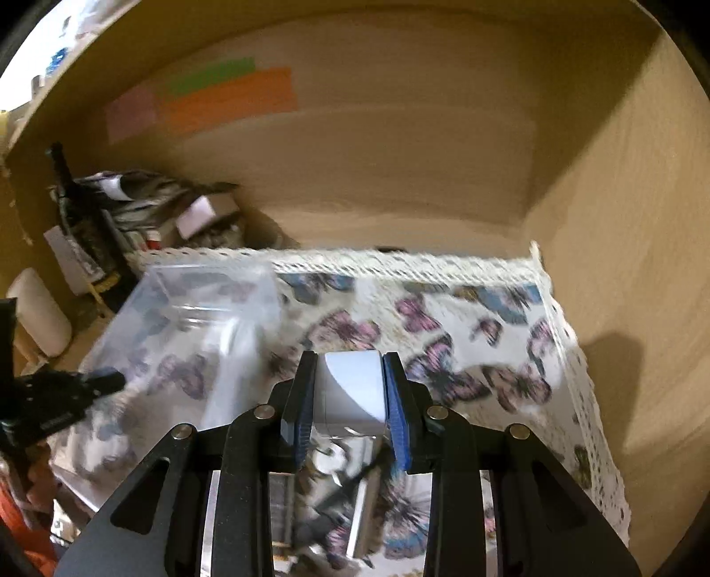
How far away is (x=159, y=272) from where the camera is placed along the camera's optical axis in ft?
0.843

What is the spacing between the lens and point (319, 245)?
41.6 cm

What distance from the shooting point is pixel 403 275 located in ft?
1.058

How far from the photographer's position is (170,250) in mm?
326

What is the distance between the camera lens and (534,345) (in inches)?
9.29

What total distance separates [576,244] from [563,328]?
0.084 m

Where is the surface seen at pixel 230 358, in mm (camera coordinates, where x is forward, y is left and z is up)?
(211, 99, -53)

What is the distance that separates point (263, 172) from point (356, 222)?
152 millimetres

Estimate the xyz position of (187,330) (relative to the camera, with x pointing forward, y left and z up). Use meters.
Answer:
(0.281, 0.188, -0.042)

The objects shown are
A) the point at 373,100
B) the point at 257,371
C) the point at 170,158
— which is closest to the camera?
the point at 257,371

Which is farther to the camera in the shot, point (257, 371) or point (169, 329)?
point (169, 329)

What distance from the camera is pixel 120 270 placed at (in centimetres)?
30.4

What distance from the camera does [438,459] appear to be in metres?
0.063

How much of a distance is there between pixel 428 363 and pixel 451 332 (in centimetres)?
4.5

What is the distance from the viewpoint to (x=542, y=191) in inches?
10.10

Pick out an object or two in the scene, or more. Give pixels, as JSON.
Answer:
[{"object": "clear plastic bin", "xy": [186, 320]}]

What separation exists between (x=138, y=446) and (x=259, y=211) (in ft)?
1.164

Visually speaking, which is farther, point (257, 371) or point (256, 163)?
point (256, 163)
